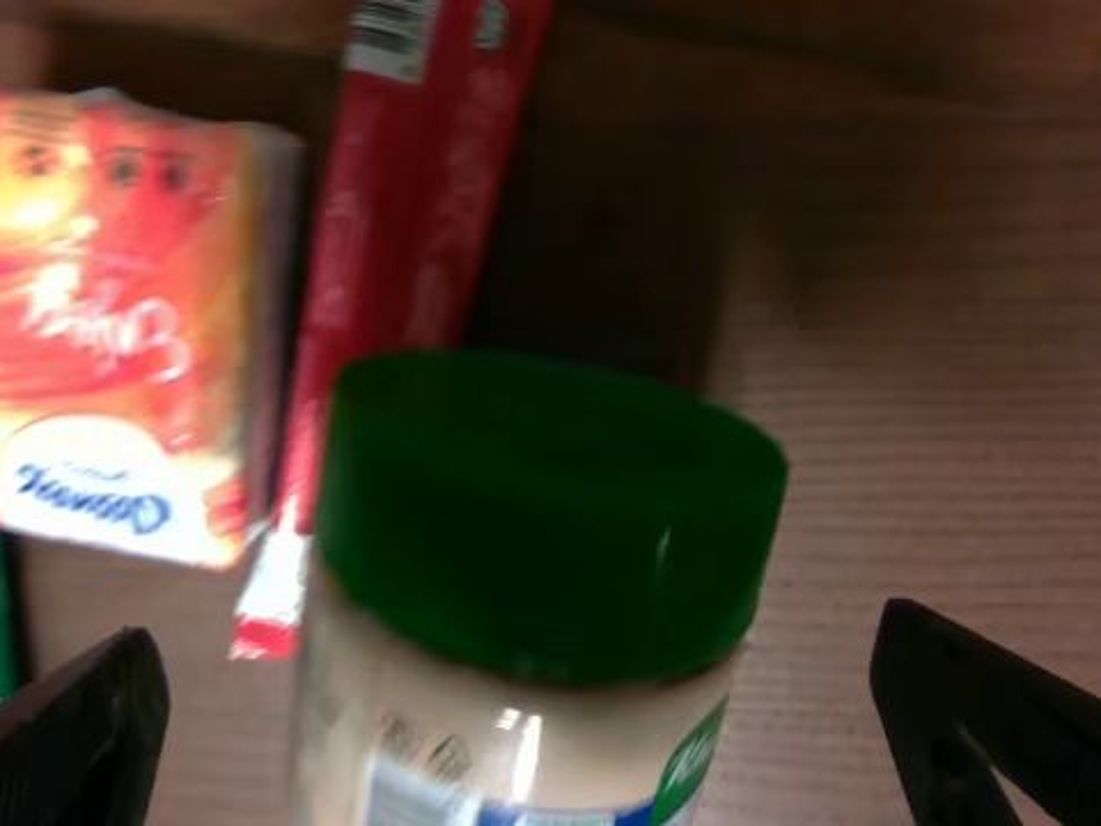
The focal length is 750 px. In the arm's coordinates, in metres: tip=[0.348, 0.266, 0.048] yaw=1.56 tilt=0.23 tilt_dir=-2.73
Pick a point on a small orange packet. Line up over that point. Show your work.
Small orange packet: at (113, 198)
Going straight down, the gripper lands at: (500, 682)
Gap right in the image ≈ -0.062 m
Gap up in the image ≈ 0.061 m
Image right, in the arm's axes = (cos(yaw), sin(yaw)) = (cos(1.56), sin(1.56)) = (0.011, 1.000)
Image up, in the arm's axes = (-sin(yaw), cos(yaw)) = (-1.000, 0.011)
Move = gap right × image right + gap up × image up = -0.062 × (0.011, 1.000) + 0.061 × (-1.000, 0.011) = (-0.062, -0.061) m
New position = tip + move = (0.348, 0.266) + (-0.062, -0.061) = (0.286, 0.205) m
Distance to move = √((-0.062)² + (-0.061)²) = 0.087 m
Lined up before the move (within 0.02 m)? 0.087 ≥ 0.02, so no
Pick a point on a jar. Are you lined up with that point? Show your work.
Jar: at (547, 515)
Going straight down, the gripper lands at: (500, 682)
Gap right in the image ≈ 0.006 m
Gap up in the image ≈ 0.026 m
Image right, in the arm's axes = (cos(yaw), sin(yaw)) = (cos(1.56), sin(1.56)) = (0.011, 1.000)
Image up, in the arm's axes = (-sin(yaw), cos(yaw)) = (-1.000, 0.011)
Move = gap right × image right + gap up × image up = 0.006 × (0.011, 1.000) + 0.026 × (-1.000, 0.011) = (-0.026, 0.006) m
New position = tip + move = (0.348, 0.266) + (-0.026, 0.006) = (0.322, 0.272) m
Distance to move = √((-0.026)² + 0.006²) = 0.027 m
Lined up (within 0.02 m)? 0.027 ≥ 0.02, so no
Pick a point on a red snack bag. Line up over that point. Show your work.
Red snack bag: at (441, 56)
Going straight down, the gripper lands at: (500, 682)
Gap right in the image ≈ -0.015 m
Gap up in the image ≈ 0.085 m
Image right, in the arm's axes = (cos(yaw), sin(yaw)) = (cos(1.56), sin(1.56)) = (0.011, 1.000)
Image up, in the arm's axes = (-sin(yaw), cos(yaw)) = (-1.000, 0.011)
Move = gap right × image right + gap up × image up = -0.015 × (0.011, 1.000) + 0.085 × (-1.000, 0.011) = (-0.085, -0.014) m
New position = tip + move = (0.348, 0.266) + (-0.085, -0.014) = (0.263, 0.252) m
Distance to move = √((-0.085)² + (-0.014)²) = 0.086 m
Lined up before the move (within 0.02 m)? 0.086 ≥ 0.02, so no
